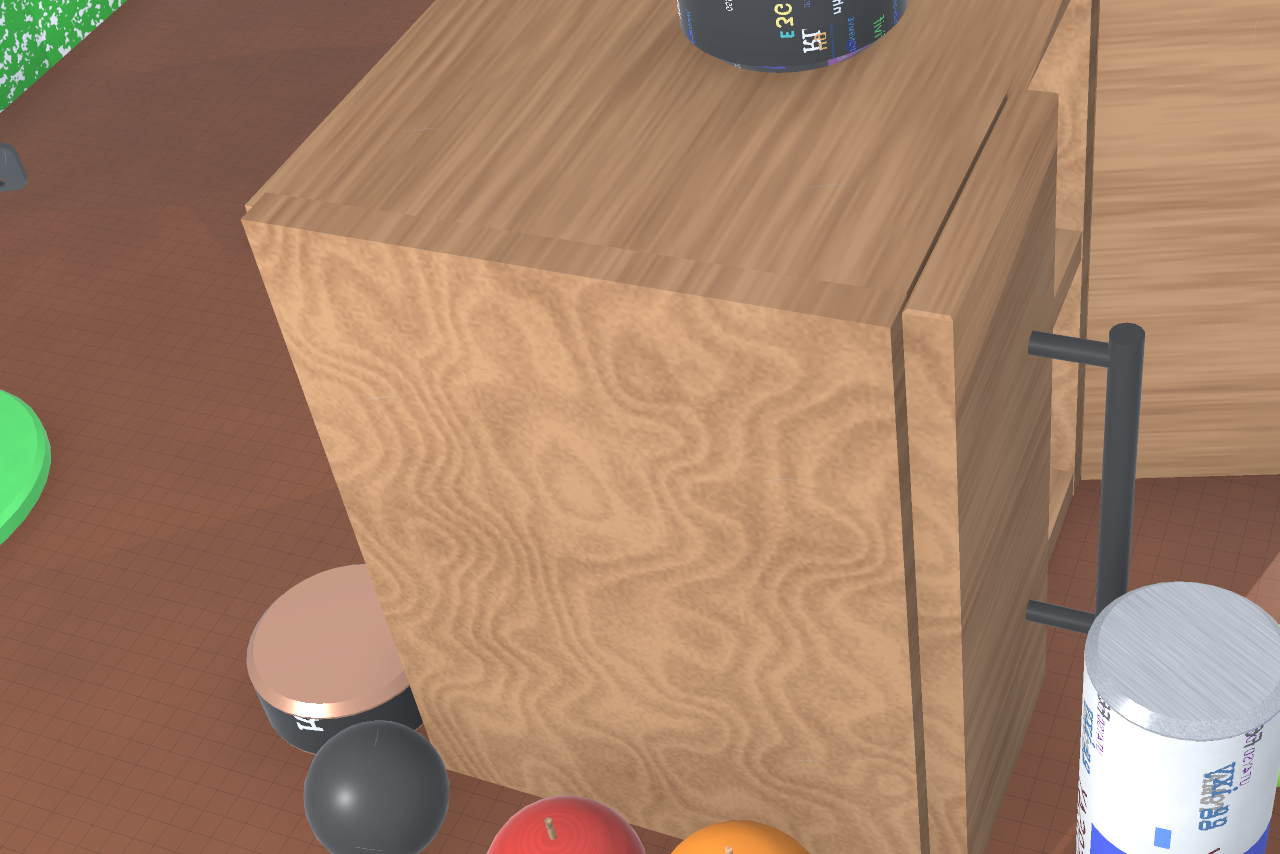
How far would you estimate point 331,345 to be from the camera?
22.45 inches

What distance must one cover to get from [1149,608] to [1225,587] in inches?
6.91

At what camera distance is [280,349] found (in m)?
0.957

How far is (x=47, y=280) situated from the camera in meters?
1.036

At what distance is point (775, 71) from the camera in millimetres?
562

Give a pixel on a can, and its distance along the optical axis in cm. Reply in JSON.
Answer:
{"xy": [328, 660], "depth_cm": 74.1}

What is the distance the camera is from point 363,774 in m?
0.670

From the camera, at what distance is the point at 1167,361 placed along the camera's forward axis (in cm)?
74.7

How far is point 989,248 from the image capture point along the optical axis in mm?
489

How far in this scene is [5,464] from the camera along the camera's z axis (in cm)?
89.7

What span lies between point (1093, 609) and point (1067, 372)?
0.101m

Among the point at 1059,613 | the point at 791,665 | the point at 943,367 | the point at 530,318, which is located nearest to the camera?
the point at 943,367

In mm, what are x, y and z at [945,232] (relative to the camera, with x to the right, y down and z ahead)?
(85, -54, 492)

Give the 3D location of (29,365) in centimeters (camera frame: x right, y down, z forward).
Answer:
(-33.8, -3.4, 97.8)

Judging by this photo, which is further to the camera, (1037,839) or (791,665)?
(1037,839)

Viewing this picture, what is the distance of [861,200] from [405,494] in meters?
0.198

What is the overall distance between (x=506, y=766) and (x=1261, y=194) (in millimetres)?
373

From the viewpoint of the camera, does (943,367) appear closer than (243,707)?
Yes
